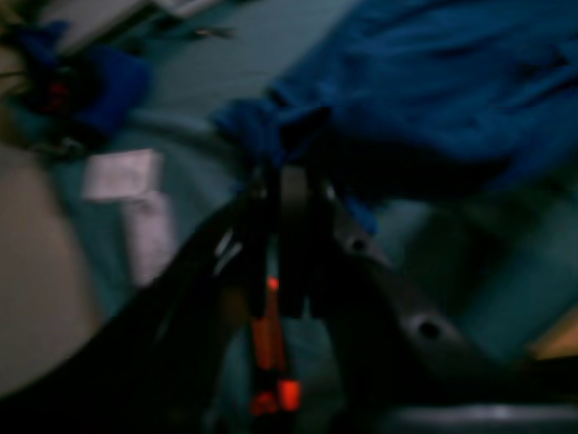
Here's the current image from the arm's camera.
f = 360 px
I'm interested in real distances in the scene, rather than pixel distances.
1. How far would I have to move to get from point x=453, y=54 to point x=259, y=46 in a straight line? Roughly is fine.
26 cm
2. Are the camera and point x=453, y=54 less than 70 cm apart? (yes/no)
yes
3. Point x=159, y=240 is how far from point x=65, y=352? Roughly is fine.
16 cm
